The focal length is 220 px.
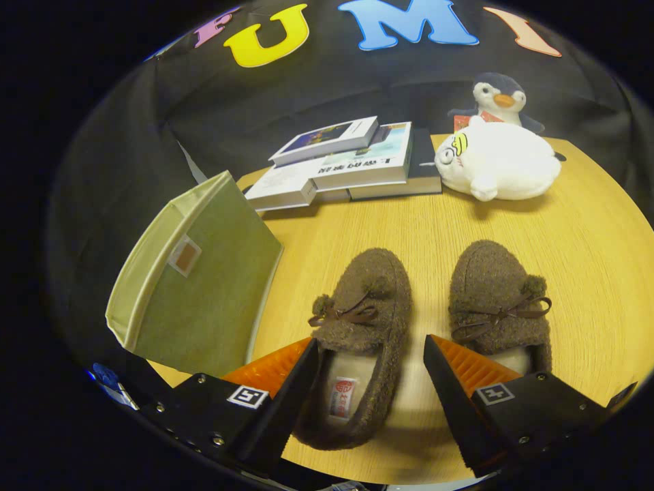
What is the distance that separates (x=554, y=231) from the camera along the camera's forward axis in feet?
0.555

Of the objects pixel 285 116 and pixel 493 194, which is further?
pixel 285 116

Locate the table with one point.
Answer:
(576, 272)

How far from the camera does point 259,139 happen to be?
0.652 m

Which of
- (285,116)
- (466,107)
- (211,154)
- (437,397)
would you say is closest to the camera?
(437,397)

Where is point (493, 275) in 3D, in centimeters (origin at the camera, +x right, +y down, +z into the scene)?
(14.0, 3.0, 14.6)

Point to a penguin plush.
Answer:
(500, 98)

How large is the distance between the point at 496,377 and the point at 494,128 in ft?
1.083

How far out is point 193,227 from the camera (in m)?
0.220

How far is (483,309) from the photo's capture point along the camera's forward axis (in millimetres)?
128

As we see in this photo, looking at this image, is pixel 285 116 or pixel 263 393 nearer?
pixel 263 393

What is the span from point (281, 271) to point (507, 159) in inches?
14.54

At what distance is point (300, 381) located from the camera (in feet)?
0.320

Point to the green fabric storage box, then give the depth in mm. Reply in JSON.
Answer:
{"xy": [202, 287], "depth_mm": 222}

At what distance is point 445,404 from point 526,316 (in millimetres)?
99

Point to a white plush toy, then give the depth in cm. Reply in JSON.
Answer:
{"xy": [498, 163], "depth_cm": 19.3}

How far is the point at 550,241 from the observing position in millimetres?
166

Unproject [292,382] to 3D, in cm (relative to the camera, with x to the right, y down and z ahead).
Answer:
(-2.1, 7.6, 8.8)

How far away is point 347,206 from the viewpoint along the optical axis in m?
0.379

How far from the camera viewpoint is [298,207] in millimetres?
447

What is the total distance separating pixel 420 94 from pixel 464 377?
2.182 ft
